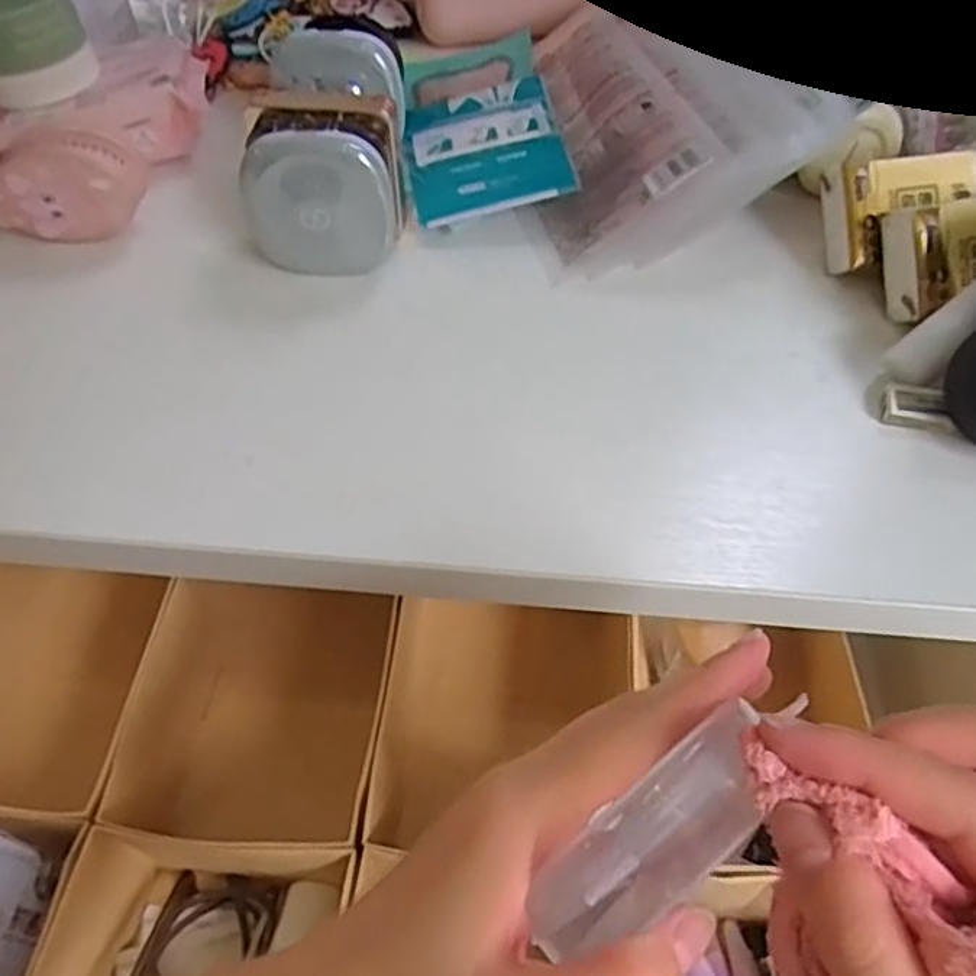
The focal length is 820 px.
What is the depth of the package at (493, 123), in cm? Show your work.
Edge pixels: (492, 43), (492, 213)
Actual size ≈ 10.4 cm
Size in the image = 213 - 43 = 170 px
Depth = focal length · actual size / size in the image = 820 · 10.4 / 170 = 50.2 cm
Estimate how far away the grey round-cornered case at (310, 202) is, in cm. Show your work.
Edge pixels: (319, 111), (319, 275)
Actual size ≈ 8.3 cm
Size in the image = 275 - 111 = 164 px
Depth = focal length · actual size / size in the image = 820 · 8.3 / 164 = 41.5 cm
